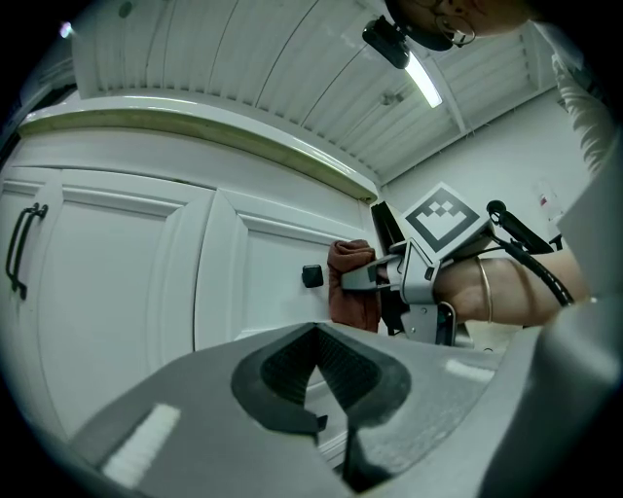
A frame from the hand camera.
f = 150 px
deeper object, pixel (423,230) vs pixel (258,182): pixel (258,182)
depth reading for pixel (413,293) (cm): 11.2
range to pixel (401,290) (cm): 11.8
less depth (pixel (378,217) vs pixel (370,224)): pixel (370,224)
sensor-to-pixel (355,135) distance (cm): 206.7
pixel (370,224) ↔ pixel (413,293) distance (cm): 27.2
